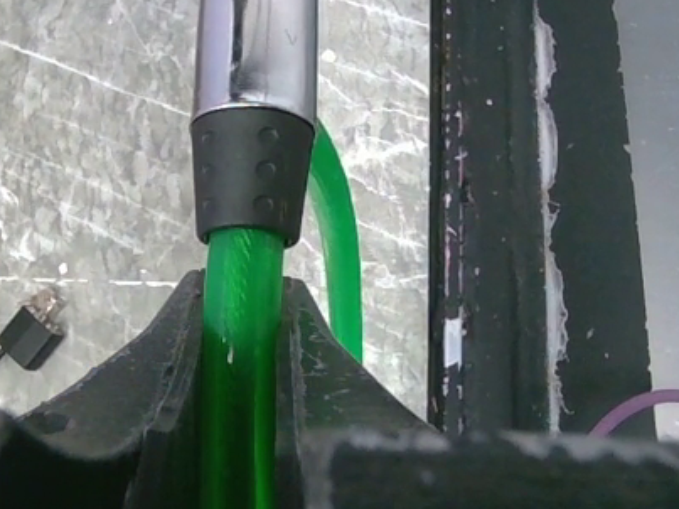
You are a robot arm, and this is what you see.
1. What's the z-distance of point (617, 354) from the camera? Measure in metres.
0.444
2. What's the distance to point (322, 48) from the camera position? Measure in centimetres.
52.7
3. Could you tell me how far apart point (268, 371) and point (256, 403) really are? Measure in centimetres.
0.5
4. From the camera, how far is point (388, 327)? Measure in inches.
18.4
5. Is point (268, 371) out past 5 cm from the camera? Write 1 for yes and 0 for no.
1
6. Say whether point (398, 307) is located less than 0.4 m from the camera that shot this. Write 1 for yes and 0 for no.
0
